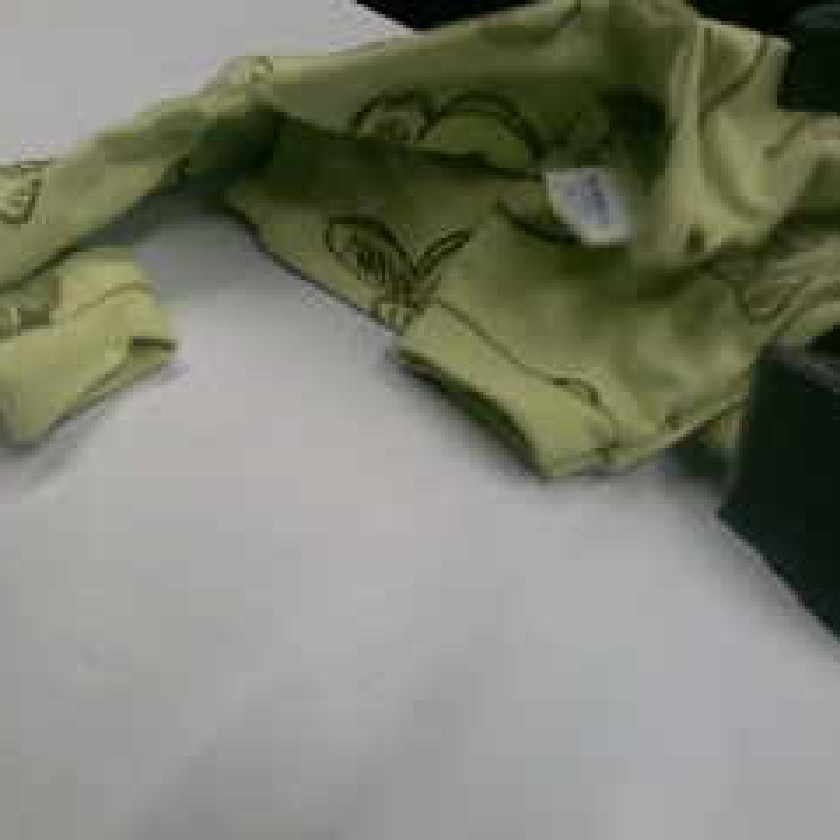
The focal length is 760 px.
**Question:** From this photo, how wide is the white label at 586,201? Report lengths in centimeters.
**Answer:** 2.1 centimeters.

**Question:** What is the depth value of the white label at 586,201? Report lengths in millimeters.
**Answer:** 216 millimeters.

